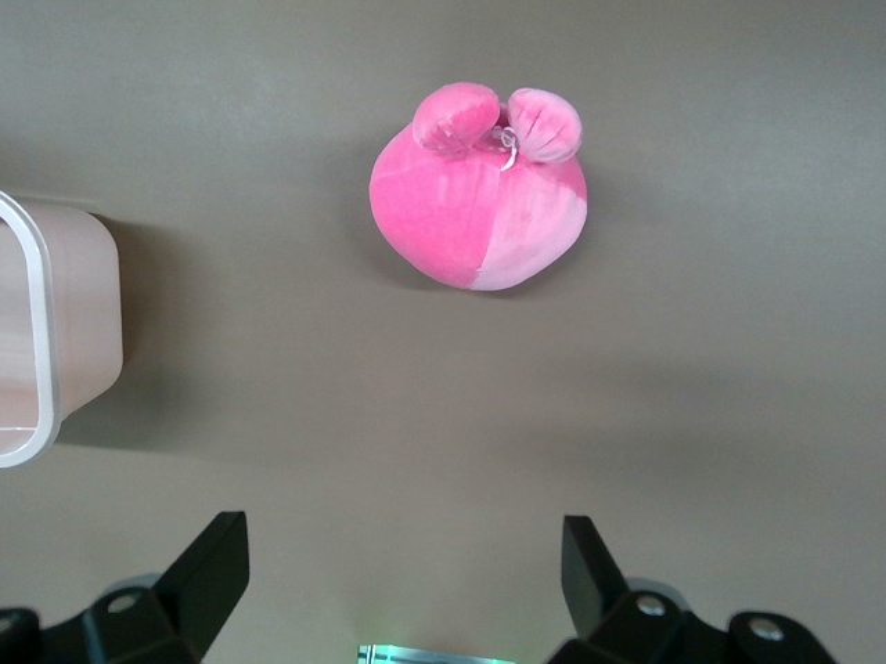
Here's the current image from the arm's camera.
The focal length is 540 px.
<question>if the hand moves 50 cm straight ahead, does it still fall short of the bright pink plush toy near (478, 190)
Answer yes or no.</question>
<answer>no</answer>
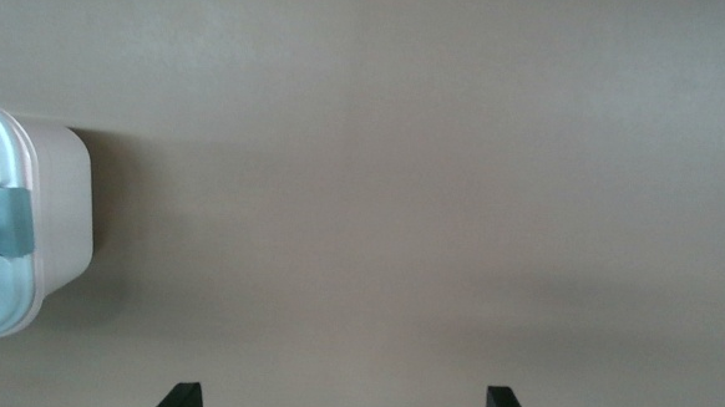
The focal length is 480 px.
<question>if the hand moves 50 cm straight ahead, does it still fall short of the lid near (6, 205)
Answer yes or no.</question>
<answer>no</answer>
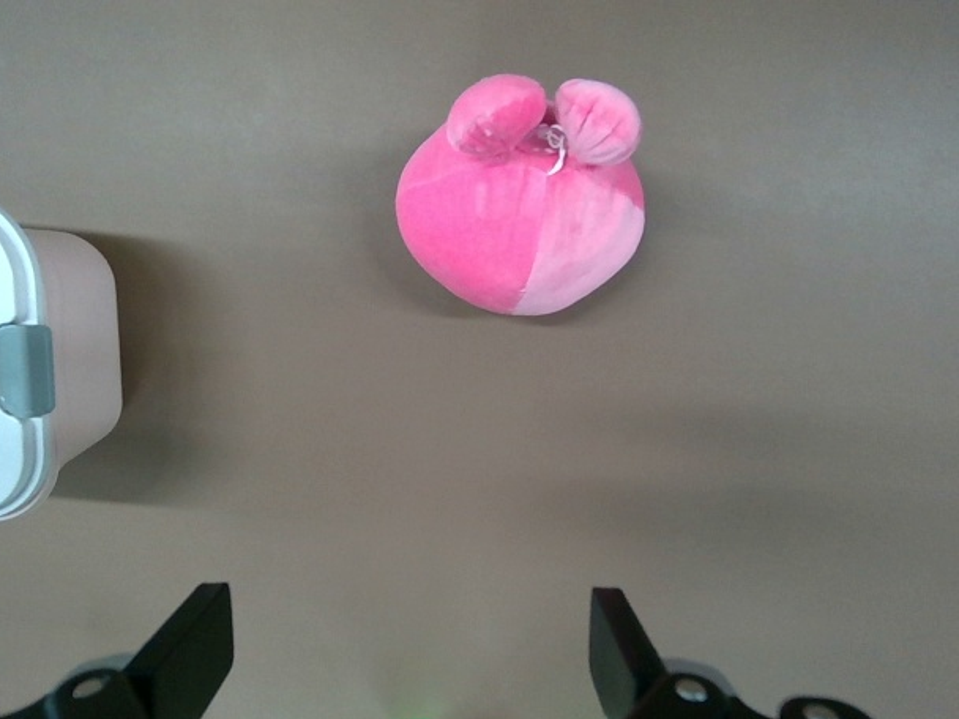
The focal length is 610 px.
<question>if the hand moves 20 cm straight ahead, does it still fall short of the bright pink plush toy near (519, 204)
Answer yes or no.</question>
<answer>yes</answer>
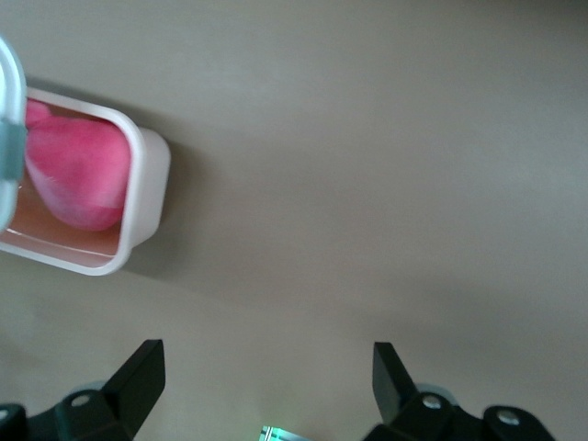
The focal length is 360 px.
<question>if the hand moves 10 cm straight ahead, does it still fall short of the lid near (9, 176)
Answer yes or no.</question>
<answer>yes</answer>
